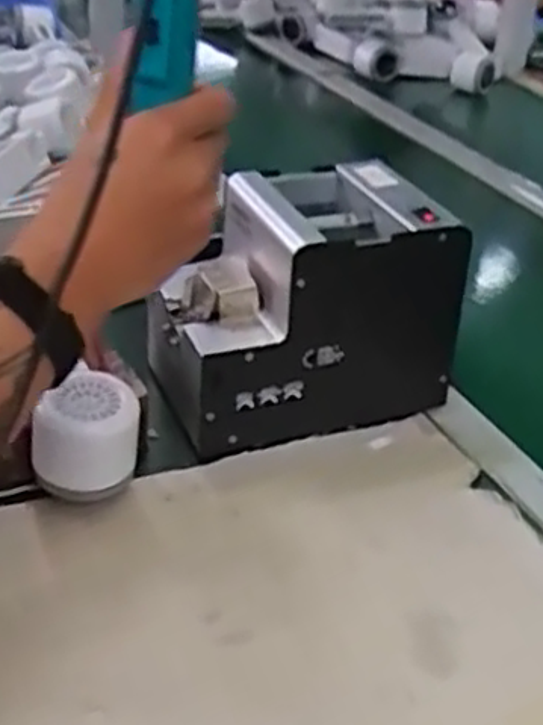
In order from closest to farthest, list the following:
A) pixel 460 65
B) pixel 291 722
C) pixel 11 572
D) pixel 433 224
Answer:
1. pixel 291 722
2. pixel 11 572
3. pixel 433 224
4. pixel 460 65

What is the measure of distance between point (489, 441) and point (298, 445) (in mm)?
130

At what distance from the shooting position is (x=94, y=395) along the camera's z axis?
549mm

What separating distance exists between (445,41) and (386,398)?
1006 mm

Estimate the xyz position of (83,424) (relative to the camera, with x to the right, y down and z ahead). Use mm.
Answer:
(-102, 33, 537)

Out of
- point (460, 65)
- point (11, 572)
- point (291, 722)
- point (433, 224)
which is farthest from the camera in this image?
point (460, 65)

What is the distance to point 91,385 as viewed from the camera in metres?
0.556

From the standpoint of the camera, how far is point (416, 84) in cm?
142.4

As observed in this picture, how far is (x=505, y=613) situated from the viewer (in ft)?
1.688

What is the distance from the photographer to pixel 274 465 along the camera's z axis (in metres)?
0.622

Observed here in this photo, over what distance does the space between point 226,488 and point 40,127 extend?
1.431 feet

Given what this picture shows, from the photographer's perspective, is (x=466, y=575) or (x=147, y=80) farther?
(x=466, y=575)

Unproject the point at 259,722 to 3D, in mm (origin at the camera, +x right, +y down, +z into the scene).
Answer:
(-5, 165, 458)

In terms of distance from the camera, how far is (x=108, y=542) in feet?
1.824

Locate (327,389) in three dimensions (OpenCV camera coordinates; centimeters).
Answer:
(3.6, 1.7, 62.8)

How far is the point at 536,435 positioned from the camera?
1.488m

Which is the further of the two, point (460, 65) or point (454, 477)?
point (460, 65)

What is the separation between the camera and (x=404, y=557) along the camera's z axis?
55.0 centimetres

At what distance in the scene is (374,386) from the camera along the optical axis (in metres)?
0.638

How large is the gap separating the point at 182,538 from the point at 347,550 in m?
0.093

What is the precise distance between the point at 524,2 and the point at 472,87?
0.145 metres

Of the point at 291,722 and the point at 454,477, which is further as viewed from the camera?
the point at 454,477

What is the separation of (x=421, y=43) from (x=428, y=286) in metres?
0.946
